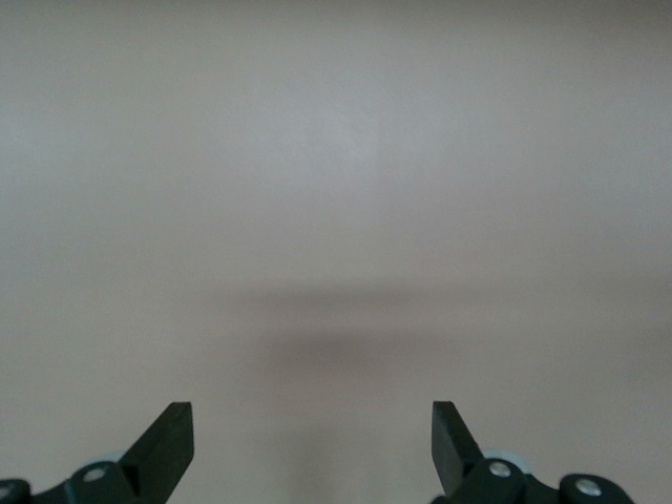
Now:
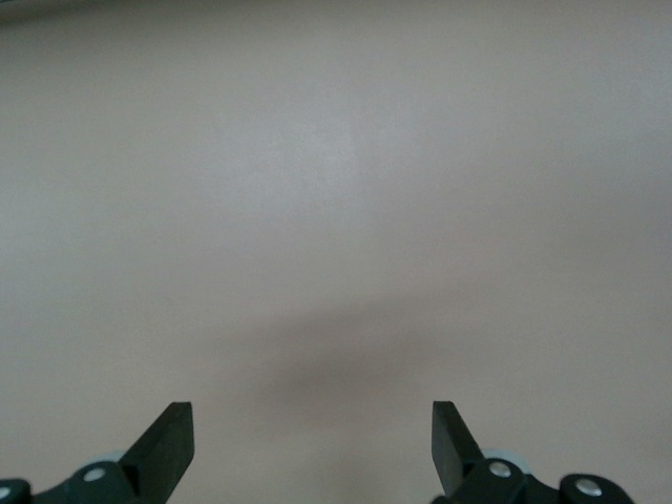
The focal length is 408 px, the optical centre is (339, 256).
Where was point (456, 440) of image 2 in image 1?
on the gripper
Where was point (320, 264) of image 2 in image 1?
[324, 253]
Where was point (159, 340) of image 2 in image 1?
[159, 296]
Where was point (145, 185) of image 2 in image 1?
[170, 147]
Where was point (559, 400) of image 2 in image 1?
[528, 425]
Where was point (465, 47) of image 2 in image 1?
[507, 66]
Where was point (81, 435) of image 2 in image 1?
[75, 369]
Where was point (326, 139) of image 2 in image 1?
[351, 133]
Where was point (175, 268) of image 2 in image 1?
[186, 231]
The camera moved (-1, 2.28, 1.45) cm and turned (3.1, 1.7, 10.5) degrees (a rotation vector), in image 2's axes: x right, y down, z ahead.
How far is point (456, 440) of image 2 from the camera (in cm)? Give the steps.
Same point in image 1: it moves with the camera, so can't triangulate
Depth by eye ≈ 12.0 cm
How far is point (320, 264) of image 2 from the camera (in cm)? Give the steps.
Same point in image 1: (324, 253)
Lens distortion: small
Without the rotation = (324, 253) rotated by (-3.1, -1.7, -10.5) degrees = (314, 279)
Disparity in y = 279 - 264 = 15 px
Pixels from centre = 279 - 256 = 23 px
Depth = (focal length * move down - pixels from centre * move ahead) / disparity = (408 * 2.28 - 23 * 1.45) / 15 = (930.24 - 33.35) / 15 = 896.89 / 15 = 59.8 cm
